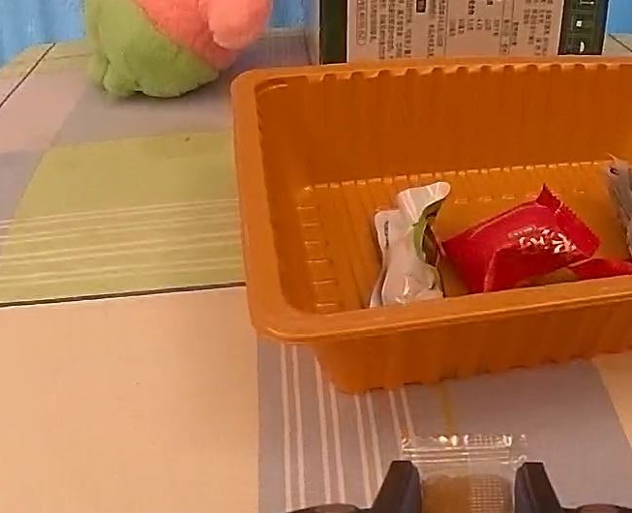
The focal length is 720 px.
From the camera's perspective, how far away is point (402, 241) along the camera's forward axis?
339 millimetres

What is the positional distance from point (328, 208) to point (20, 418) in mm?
200

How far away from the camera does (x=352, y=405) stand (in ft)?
0.953

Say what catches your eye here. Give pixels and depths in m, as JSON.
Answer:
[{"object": "green box", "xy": [466, 6], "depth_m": 0.462}, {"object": "orange tray", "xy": [539, 340], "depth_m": 0.280}]

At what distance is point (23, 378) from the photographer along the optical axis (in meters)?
0.311

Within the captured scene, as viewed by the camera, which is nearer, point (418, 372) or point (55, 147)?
point (418, 372)

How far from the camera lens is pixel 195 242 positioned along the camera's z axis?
388 millimetres

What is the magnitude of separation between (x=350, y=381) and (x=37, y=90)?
0.454m

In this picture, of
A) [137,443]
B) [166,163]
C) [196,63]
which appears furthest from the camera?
[196,63]

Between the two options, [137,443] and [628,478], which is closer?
[628,478]

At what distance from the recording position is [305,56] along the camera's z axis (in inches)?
24.98

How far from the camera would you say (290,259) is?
0.309 metres

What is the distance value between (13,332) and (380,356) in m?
0.189

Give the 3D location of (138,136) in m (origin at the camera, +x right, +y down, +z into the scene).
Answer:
(-0.128, -0.085, 0.501)

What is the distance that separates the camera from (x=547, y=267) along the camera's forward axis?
0.314 m

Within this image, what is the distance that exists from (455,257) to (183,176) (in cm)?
19.0

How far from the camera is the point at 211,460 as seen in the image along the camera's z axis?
27.1cm

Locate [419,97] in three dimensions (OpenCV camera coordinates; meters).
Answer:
(0.057, -0.091, 0.405)
